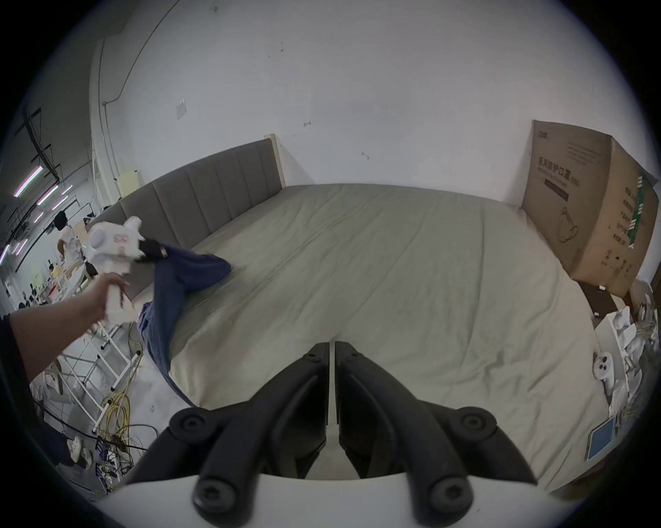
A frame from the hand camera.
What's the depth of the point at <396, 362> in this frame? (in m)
0.286 meters
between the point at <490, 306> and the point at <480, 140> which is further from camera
The point at <480, 140>
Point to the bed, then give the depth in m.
<393, 267>, 0.470 meters
